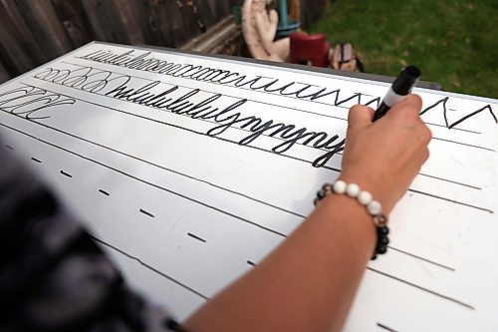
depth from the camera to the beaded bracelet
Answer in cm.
Approx. 28.1 centimeters.
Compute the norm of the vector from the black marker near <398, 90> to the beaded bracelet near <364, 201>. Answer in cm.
Approx. 11.3 centimeters.
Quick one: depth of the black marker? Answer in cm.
Approx. 33.3 centimeters.
